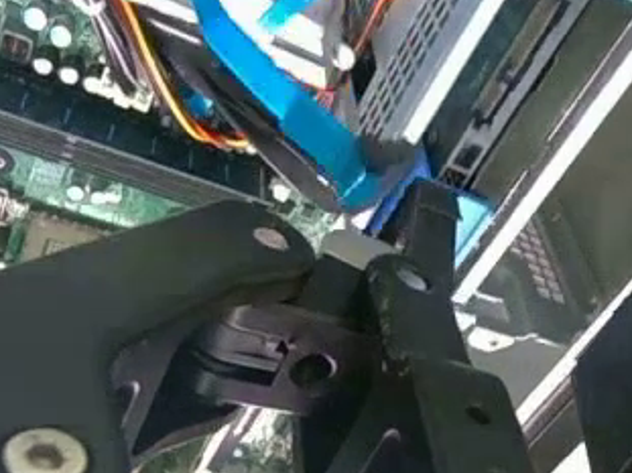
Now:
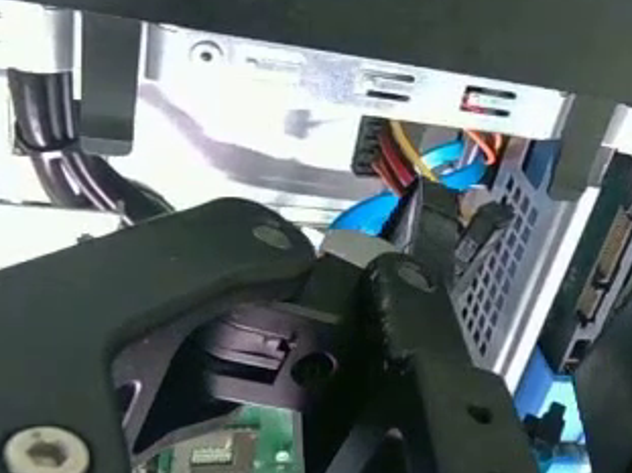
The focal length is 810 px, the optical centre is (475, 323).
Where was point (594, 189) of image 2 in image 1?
out of view
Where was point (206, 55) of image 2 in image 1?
out of view
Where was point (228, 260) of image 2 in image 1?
on the gripper
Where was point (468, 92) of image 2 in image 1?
out of view
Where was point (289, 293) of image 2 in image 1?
on the gripper
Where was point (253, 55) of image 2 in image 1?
out of view
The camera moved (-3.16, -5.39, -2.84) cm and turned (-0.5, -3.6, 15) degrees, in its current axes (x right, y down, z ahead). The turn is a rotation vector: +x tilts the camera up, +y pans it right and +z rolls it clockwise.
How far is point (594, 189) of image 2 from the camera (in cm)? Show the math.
In image 1: out of view, so can't triangulate
Depth ~ 21.4 cm
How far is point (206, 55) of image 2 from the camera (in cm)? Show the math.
In image 1: out of view, so can't triangulate
Depth ~ 14.0 cm
